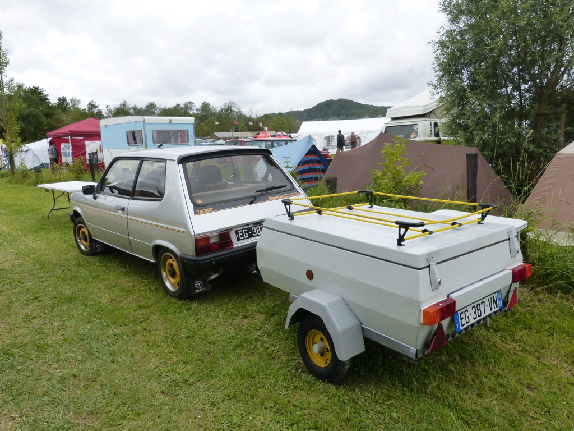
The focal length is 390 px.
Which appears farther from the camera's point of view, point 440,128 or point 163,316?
point 440,128

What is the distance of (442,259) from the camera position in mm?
2348

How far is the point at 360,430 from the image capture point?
2.50m

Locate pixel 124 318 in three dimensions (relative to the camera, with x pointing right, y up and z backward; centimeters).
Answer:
(-168, -106, -406)

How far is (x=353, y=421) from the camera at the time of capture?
256cm

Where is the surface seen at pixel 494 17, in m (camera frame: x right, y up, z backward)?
(3.95, 3.76, -7.47)

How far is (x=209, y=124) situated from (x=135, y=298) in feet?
232

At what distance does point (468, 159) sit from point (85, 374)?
17.0 ft

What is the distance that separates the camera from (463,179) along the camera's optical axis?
6.51m

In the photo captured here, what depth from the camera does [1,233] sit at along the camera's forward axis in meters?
7.68

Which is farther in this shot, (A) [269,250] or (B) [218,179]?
(B) [218,179]

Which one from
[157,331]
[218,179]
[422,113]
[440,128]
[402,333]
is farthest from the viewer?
[422,113]

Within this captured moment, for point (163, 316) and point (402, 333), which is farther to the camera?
point (163, 316)

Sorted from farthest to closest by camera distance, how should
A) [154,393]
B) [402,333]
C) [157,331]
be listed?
[157,331], [154,393], [402,333]

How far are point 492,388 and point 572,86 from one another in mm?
7406

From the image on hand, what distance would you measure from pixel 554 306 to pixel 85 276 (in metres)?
5.50

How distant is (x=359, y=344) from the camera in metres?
2.63

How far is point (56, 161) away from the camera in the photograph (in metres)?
18.4

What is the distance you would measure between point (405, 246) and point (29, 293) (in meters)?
4.58

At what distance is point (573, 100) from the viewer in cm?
774

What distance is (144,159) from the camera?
4.74m

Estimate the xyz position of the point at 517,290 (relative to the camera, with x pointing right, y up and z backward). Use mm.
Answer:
(1745, -566, -2973)

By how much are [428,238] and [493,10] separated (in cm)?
712
